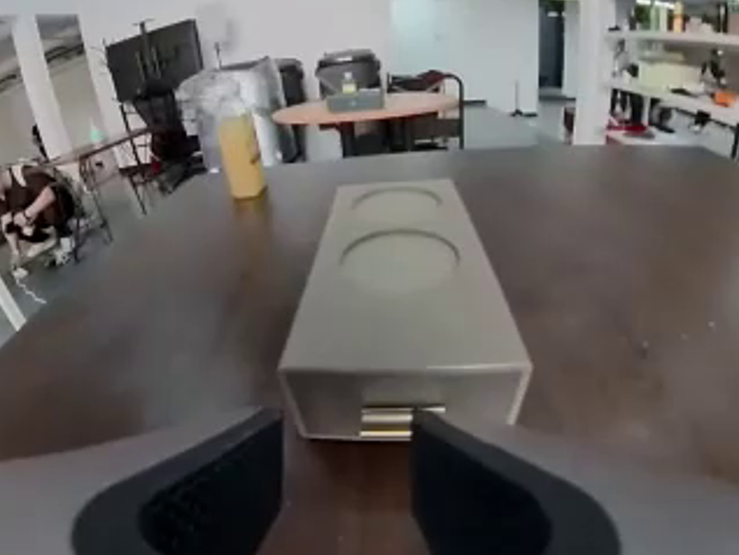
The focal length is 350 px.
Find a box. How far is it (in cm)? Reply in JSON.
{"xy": [404, 325], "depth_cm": 18.0}
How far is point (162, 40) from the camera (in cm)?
333.4
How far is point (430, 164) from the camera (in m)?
0.623
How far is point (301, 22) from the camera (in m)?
3.365
